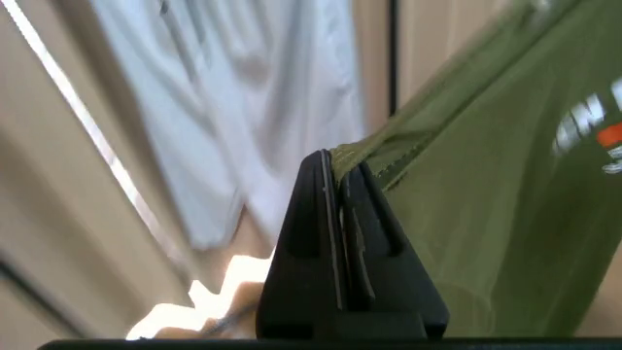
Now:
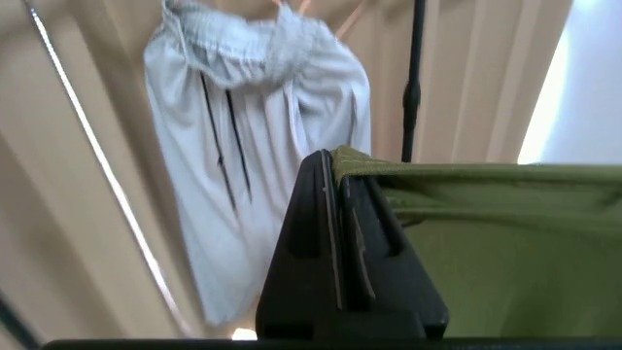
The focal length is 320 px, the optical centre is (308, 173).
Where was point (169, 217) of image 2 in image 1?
[130, 119]
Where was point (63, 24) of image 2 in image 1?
out of view
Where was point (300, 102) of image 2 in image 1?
out of view
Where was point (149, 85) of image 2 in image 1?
out of view
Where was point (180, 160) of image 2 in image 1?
[126, 39]
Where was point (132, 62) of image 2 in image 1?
out of view
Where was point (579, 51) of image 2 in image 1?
out of view
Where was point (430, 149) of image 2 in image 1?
[420, 45]
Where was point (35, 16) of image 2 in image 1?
out of view
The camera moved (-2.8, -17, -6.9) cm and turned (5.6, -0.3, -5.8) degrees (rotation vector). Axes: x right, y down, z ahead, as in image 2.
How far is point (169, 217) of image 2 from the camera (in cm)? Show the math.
Match in image 1: (130, 119)
Lens distortion: small
With the camera's turn undone = (130, 119) rotated by (-5.6, 0.3, 5.8) degrees = (139, 134)
Shift in y = 134 − 217 = -83 px
Pixels from centre = 134 − 173 = -39 px
Depth = (focal length × move down − pixels from centre × move ahead) / shift = (320 × (-17) − (-39) × (-6.9)) / (-83) = (-5440 − 269.1) / (-83) = -5709.1 / (-83) = 68.8 cm
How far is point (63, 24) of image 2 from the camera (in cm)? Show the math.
Match in image 1: out of view, so can't triangulate
Estimated depth ≈ 45.4 cm
